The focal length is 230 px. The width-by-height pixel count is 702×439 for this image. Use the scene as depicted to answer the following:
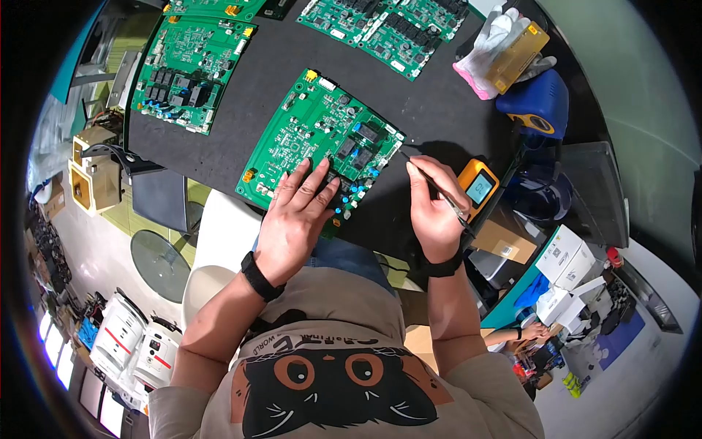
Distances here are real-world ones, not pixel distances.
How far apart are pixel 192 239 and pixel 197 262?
1.581ft

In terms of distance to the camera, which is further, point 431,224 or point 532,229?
point 532,229

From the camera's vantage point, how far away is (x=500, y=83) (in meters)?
0.228

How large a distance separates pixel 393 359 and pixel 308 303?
0.515ft

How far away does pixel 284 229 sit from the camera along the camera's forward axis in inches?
10.00

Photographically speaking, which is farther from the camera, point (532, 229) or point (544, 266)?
point (532, 229)

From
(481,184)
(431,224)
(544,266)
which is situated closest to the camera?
(431,224)

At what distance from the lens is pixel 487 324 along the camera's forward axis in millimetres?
801

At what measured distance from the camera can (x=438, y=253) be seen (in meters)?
0.263

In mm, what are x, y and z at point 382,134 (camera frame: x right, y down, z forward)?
(21, -124, 299)

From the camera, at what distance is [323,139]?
0.944 ft

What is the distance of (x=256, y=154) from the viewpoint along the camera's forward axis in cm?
27.5

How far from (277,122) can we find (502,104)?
350mm

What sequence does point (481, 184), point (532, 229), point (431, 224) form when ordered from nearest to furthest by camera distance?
point (431, 224), point (481, 184), point (532, 229)

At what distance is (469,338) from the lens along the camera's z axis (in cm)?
30.8

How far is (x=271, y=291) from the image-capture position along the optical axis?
0.868 feet

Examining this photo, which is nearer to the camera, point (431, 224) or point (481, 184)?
point (431, 224)

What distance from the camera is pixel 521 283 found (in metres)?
0.730

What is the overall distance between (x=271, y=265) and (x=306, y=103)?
21.3cm

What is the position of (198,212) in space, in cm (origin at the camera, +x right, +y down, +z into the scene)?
(-104.3, -6.0, 110.1)

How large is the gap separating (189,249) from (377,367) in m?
1.399

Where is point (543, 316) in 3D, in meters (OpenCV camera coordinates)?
(0.844, 0.448, 0.751)

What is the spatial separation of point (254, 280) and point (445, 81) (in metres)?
0.384
